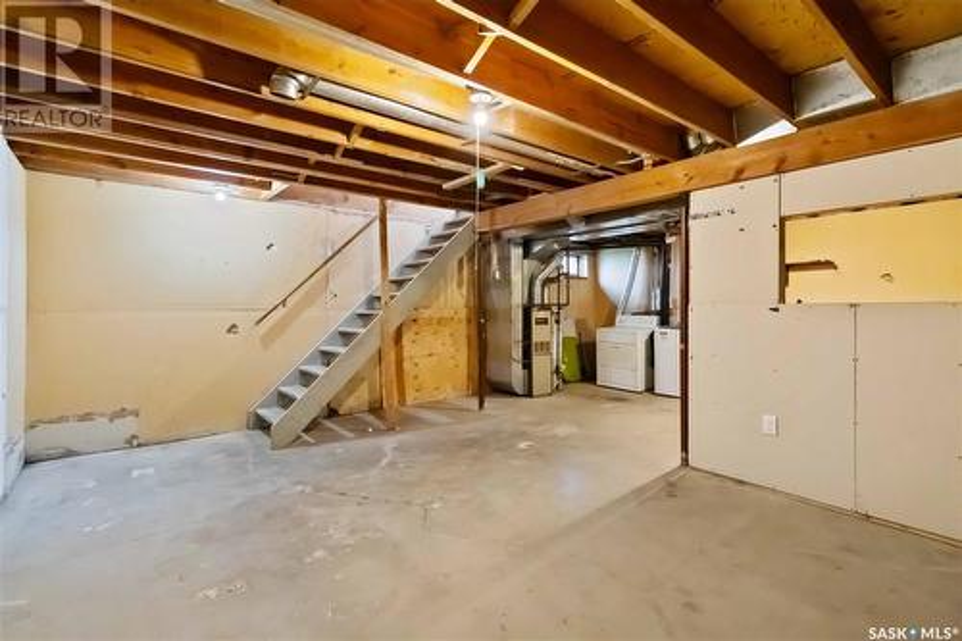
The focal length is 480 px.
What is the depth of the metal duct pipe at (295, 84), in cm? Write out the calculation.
Edge pixels: (268, 80), (312, 90)
True size ~ 20.9 cm
Apparent size = sqrt((312 - 268)**2 + (90 - 80)**2) = 45 px
Depth = focal length * true size / apparent size = 480 * 20.9 / 45 = 222.9 cm
